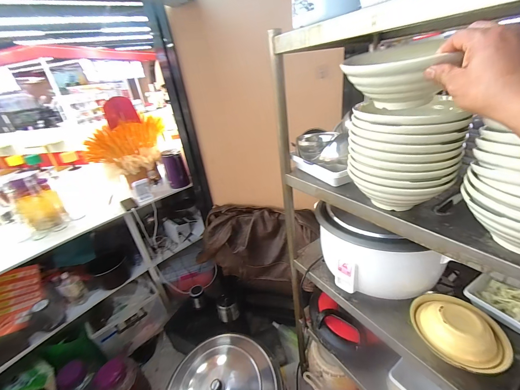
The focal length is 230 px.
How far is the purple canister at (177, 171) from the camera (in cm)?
150.3
